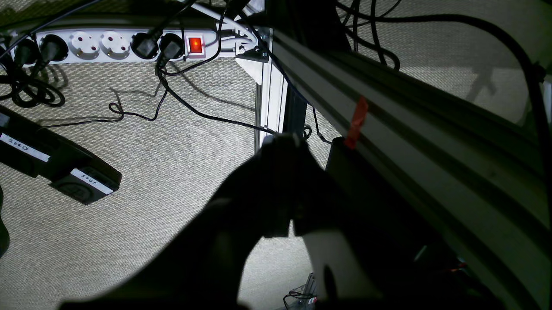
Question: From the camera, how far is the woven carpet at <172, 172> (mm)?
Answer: 607 millimetres

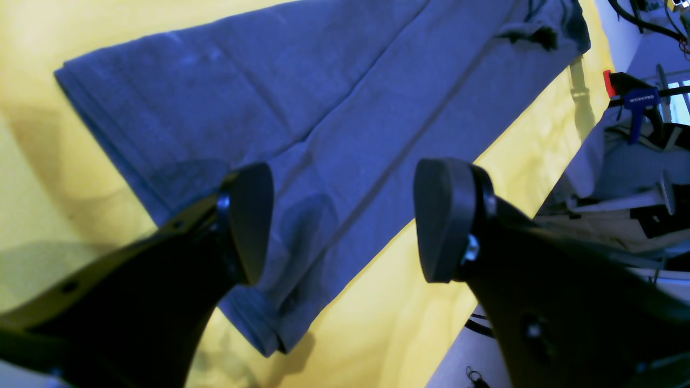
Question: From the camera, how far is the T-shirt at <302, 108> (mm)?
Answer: 175 millimetres

